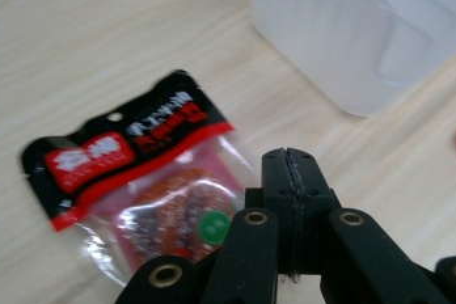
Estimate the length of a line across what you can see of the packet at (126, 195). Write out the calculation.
True size ~ 11.6 cm
Opposite edges: (57, 230), (238, 140)
Size in pixels = sqrt((238 - 57)**2 + (230 - 140)**2) = 202 px
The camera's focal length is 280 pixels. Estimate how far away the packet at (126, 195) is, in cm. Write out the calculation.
Distance = focal length * true size / size in pixels = 280 * 11.6 / 202 = 16.1 cm
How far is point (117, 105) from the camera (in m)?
0.20
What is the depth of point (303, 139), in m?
0.20
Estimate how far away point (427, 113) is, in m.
0.21
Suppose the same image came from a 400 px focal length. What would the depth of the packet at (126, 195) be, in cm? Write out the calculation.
Distance = focal length * true size / size in pixels = 400 * 11.6 / 202 = 23.0 cm
